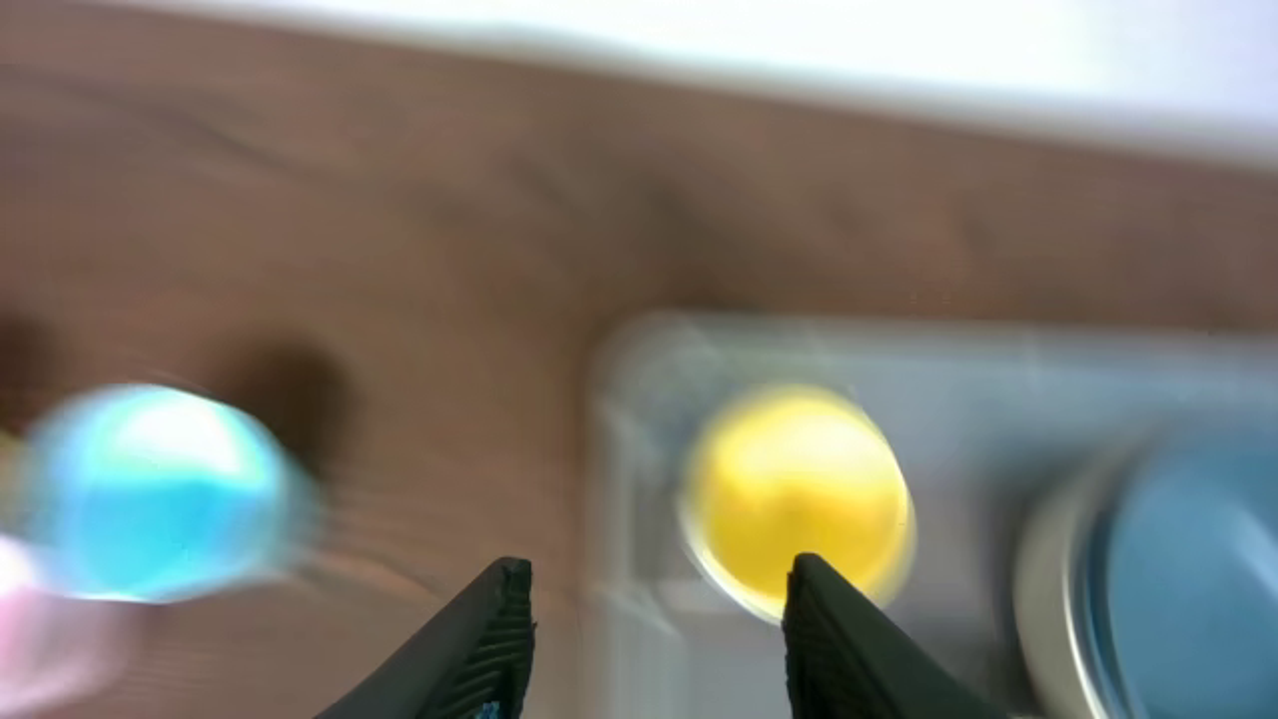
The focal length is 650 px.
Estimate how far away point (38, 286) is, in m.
0.34
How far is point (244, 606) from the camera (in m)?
0.30
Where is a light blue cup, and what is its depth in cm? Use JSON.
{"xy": [170, 500], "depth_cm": 24.7}
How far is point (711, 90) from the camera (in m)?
0.43
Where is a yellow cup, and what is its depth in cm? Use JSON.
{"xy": [795, 488], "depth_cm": 22.2}
